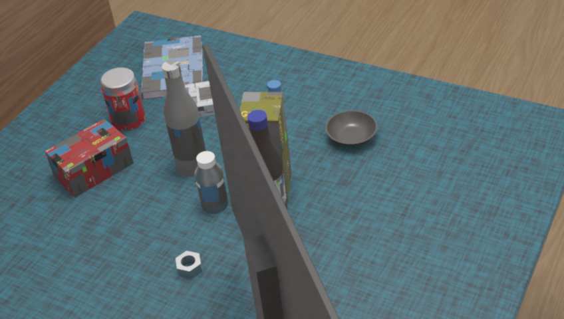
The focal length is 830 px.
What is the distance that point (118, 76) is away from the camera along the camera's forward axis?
1580 mm

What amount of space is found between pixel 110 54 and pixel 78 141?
0.38m

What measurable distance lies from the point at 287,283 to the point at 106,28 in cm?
125.3

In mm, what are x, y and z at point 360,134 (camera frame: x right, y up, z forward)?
(147, 47, 1559)

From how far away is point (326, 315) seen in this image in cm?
75.9

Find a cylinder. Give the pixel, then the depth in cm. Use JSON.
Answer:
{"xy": [274, 86], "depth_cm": 166.2}

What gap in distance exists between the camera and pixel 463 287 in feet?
4.20

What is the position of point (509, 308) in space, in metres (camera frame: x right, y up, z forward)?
(0.343, -0.225, 1.244)

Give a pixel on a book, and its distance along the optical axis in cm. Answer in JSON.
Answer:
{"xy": [166, 52], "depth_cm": 178.9}

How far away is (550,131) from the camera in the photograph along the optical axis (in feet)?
5.00

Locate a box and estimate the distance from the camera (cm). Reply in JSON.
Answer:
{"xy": [89, 157], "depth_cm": 148.0}

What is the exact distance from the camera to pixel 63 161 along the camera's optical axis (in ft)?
4.85

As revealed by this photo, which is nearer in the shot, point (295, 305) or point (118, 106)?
point (295, 305)

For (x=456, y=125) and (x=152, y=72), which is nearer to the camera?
(x=456, y=125)

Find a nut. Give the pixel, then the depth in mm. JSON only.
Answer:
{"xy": [189, 270], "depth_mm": 1327}

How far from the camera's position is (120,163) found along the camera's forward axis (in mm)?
1535

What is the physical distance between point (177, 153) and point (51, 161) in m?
0.23

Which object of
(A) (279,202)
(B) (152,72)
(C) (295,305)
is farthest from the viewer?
(B) (152,72)

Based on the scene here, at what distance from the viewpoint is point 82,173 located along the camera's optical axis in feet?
4.87

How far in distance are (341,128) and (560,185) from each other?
0.41m

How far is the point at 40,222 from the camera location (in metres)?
1.46
